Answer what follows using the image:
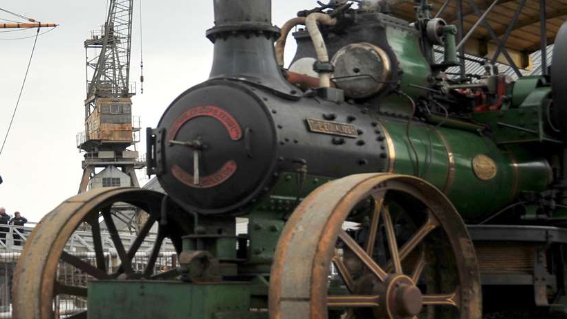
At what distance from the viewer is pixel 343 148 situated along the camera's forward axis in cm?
590

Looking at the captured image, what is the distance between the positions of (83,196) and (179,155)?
70 centimetres

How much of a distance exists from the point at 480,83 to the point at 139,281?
2.91m

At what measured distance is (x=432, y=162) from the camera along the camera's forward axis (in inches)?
252

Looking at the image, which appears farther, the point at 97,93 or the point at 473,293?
the point at 97,93

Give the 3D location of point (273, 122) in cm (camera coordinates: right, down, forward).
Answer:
(-5, -19, 549)

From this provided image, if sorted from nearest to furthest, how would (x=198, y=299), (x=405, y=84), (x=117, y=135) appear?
(x=198, y=299)
(x=405, y=84)
(x=117, y=135)

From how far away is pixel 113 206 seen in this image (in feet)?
21.7

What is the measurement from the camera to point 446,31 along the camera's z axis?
6.83 m

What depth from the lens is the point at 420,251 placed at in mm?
5601

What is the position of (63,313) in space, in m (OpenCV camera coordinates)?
(-2.28, 1.60, 11.16)

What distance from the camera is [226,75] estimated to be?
581 centimetres

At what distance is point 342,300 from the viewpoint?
4825 millimetres

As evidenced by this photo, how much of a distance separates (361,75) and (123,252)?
173 cm

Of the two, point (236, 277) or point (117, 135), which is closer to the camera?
point (236, 277)

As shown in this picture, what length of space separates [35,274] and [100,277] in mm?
558

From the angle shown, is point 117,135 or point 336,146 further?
point 117,135

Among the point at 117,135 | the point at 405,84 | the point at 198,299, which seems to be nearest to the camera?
the point at 198,299

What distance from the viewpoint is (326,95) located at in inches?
241

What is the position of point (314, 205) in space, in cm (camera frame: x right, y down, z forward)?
(14, 20, 482)

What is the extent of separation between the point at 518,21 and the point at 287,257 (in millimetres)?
5253

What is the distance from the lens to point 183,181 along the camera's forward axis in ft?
18.8

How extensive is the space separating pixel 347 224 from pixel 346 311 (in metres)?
2.98
